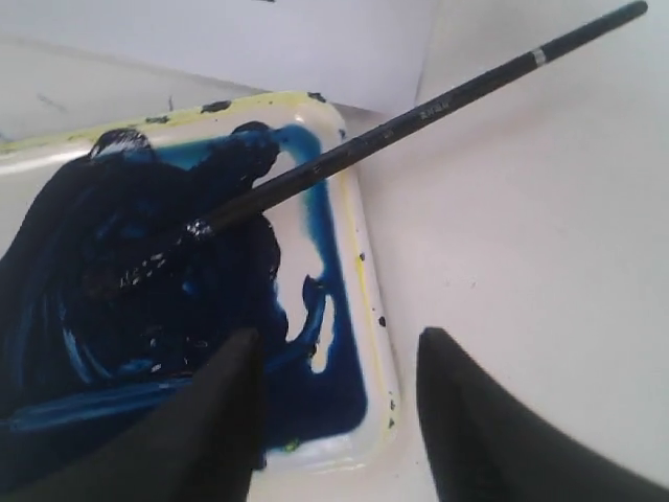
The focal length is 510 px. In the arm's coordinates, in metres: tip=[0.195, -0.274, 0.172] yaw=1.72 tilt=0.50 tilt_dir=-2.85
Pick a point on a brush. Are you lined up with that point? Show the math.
Brush: at (159, 253)
Where the gripper would land: (358, 327)
Error right in the image: about -0.106 m
Error up in the image: about 0.039 m
Image right, in the arm's axes = (cos(yaw), sin(yaw)) = (cos(1.72), sin(1.72)) = (-0.149, 0.989)
Image up, in the arm's axes = (-sin(yaw), cos(yaw)) = (-0.989, -0.149)
Move = error right * image right + error up * image up = -0.106 * (-0.149, 0.989) + 0.039 * (-0.989, -0.149) = (-0.023, -0.111) m
New position = tip + move = (0.195, -0.274) + (-0.023, -0.111) = (0.172, -0.385) m
Distance to move = sqrt((-0.023)^2 + (-0.111)^2) = 0.113 m
Lined up (within 0.02 m)? 0.113 >= 0.02, so no
